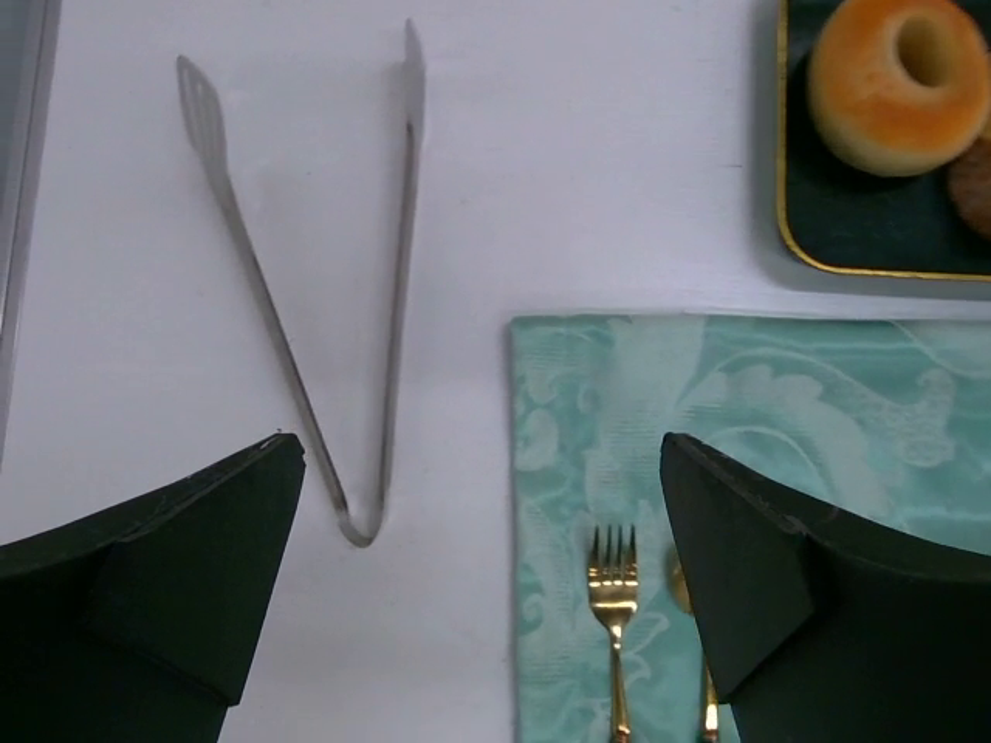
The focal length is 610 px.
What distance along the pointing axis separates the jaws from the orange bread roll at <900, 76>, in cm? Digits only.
21.4

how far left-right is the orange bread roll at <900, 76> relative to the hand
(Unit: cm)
right 20.0

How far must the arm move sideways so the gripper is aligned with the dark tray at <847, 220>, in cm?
right 19.2

